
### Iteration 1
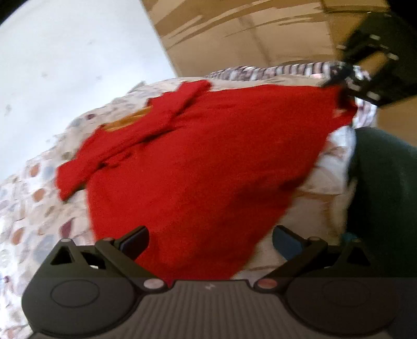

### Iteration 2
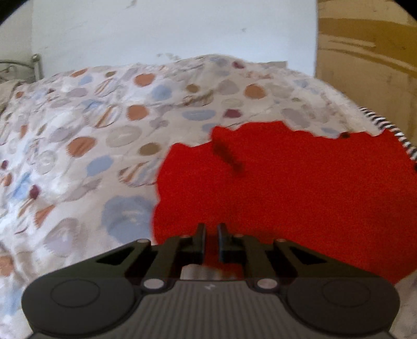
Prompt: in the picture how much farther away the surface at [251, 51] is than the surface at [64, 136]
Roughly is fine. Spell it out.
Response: eight hundred fifty-eight millimetres

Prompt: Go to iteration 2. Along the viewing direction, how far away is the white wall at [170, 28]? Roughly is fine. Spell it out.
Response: one thousand twelve millimetres

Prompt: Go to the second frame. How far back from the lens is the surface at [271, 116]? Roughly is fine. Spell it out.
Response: three hundred seventy-nine millimetres

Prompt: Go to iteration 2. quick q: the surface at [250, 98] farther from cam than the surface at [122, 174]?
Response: yes

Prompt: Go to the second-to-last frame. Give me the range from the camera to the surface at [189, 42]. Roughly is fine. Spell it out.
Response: one thousand one hundred twenty-four millimetres

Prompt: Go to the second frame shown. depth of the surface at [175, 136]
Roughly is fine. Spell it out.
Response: three hundred thirty-six millimetres

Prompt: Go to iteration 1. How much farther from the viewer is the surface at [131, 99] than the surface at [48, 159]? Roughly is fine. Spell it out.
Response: two hundred eighteen millimetres

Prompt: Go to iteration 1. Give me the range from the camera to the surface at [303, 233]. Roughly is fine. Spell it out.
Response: one hundred forty-one millimetres

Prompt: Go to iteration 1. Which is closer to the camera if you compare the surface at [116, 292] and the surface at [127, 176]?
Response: the surface at [116, 292]

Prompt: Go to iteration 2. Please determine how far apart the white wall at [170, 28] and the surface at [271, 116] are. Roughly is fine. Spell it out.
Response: one thousand one hundred eighty-eight millimetres

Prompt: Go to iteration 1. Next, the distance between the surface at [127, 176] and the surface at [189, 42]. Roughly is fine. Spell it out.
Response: one thousand three hundred millimetres

